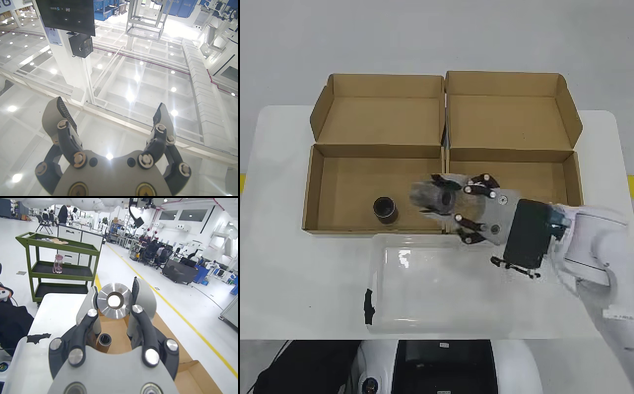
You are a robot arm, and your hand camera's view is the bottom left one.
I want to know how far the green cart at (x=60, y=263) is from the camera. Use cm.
111.6 centimetres.
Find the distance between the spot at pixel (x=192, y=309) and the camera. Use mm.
2079 millimetres.
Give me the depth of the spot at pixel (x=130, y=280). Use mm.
2409 millimetres.
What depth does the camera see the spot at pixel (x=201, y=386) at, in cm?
38.7 centimetres.
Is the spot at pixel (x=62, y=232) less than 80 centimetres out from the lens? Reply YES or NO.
NO.
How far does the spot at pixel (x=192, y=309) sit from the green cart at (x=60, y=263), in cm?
246.8 centimetres.
